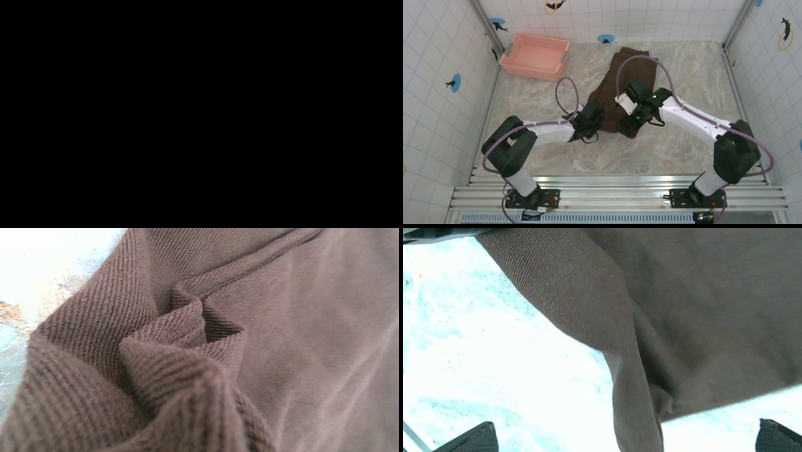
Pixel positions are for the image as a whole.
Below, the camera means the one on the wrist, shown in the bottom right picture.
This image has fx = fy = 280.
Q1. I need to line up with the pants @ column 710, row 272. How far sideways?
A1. right 58 mm

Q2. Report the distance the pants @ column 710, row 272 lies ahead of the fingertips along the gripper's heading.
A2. 117 mm

